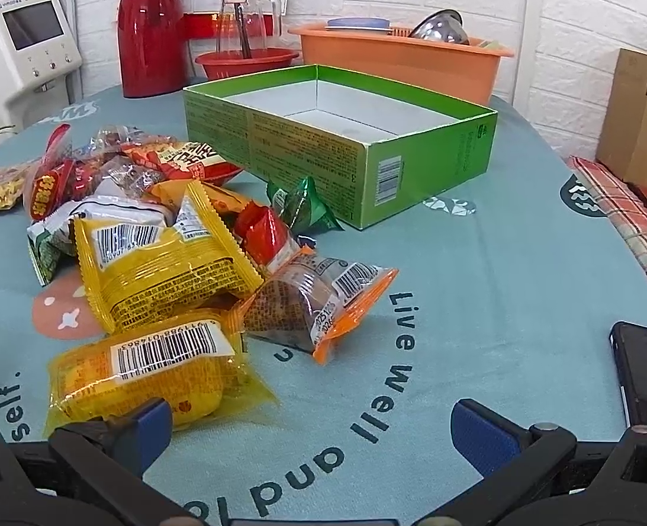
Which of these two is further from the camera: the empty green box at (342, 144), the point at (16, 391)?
the empty green box at (342, 144)
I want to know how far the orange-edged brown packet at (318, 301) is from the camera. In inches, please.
around 8.2 inches
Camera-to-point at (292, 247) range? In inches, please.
around 10.3 inches
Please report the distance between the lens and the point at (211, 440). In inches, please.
around 7.3 inches
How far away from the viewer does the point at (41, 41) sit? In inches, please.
around 27.9 inches
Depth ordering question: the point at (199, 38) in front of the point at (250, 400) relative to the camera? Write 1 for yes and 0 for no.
0
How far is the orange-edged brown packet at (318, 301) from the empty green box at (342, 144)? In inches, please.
around 5.8 inches
